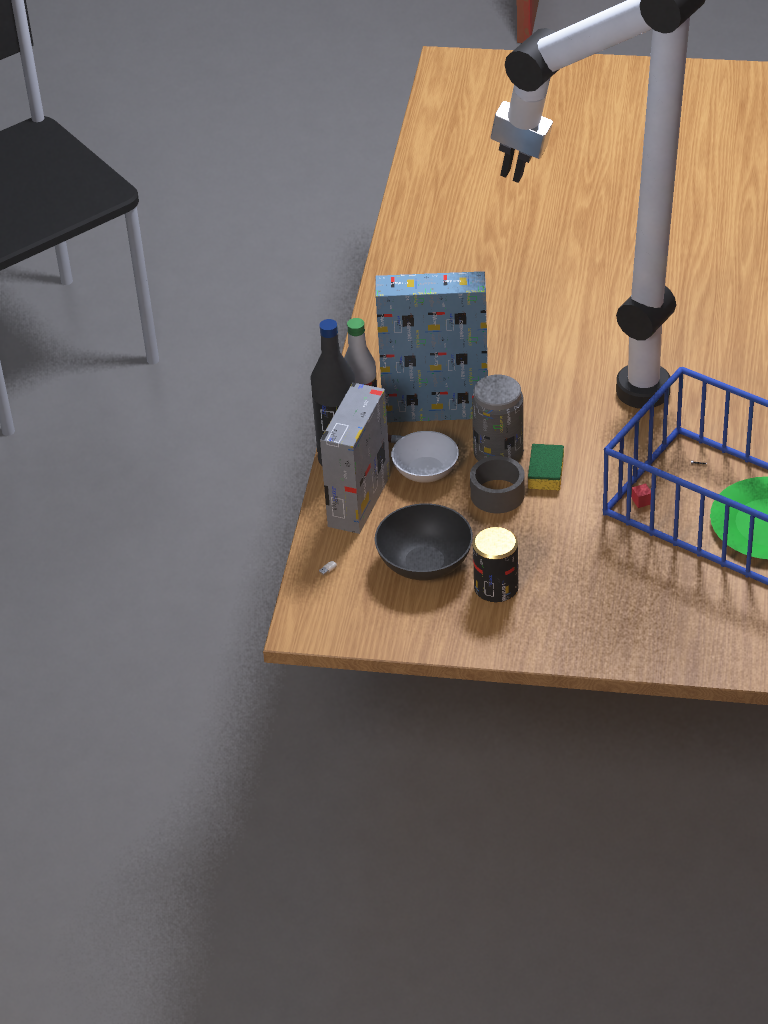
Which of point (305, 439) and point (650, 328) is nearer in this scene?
point (650, 328)

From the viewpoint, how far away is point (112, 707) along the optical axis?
456.8cm

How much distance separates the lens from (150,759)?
4467 mm

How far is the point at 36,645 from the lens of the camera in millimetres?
4699

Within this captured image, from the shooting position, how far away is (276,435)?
16.812ft

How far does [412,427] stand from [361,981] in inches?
38.62

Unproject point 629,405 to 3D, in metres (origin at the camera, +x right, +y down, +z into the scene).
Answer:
(0.441, -0.191, 4.212)

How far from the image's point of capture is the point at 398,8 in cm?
636.7

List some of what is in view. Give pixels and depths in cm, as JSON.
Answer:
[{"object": "can", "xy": [495, 564], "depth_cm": 381.1}]

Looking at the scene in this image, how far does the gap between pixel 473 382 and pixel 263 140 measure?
1.98m

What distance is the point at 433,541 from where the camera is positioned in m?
3.98

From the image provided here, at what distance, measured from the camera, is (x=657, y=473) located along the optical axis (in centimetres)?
386.8

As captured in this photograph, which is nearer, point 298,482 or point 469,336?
point 469,336

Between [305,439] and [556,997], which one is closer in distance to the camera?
[556,997]

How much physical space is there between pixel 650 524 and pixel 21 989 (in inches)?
53.67

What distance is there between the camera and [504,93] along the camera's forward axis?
16.279 ft

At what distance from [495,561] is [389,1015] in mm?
832

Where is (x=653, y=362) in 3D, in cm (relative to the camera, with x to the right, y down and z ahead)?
(47.9, -26.6, 416.2)
